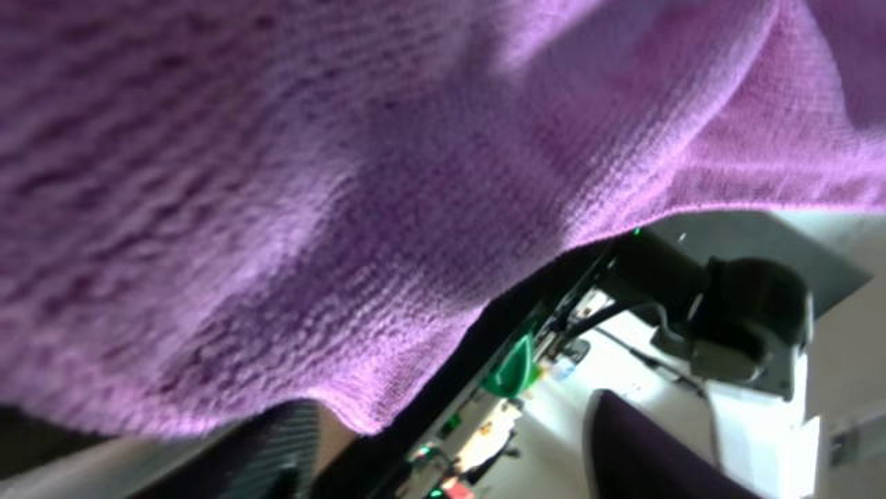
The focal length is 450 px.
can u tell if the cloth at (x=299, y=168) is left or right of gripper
left
